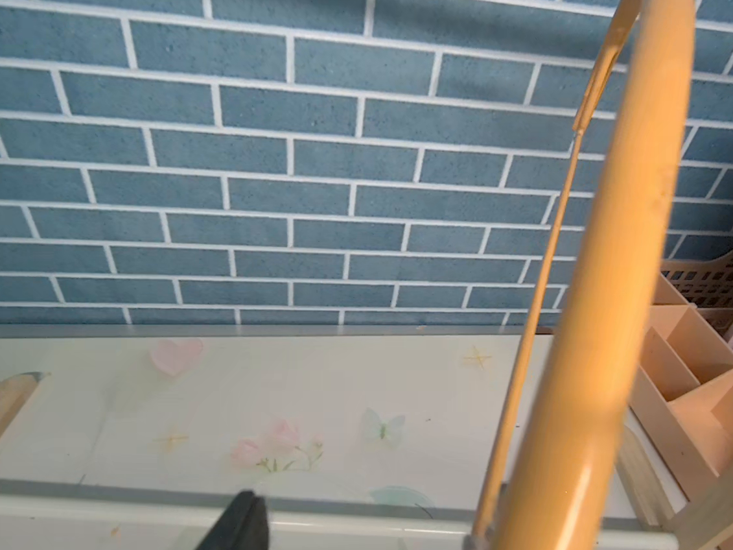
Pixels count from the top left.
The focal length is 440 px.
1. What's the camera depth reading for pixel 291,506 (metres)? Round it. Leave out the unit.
0.38
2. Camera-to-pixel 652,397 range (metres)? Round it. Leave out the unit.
0.46
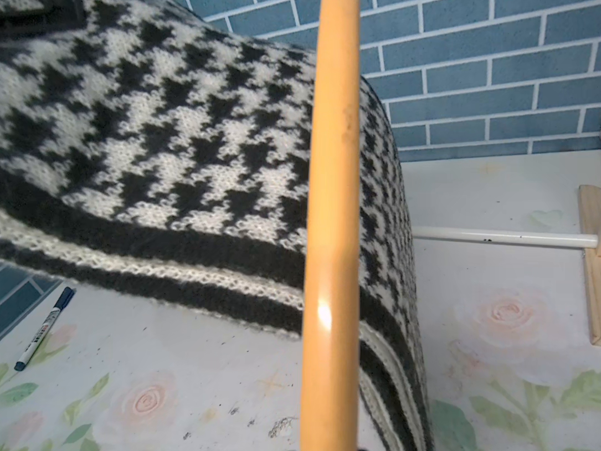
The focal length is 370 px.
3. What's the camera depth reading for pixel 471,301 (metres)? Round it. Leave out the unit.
0.39
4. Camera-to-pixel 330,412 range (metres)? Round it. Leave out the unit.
0.07
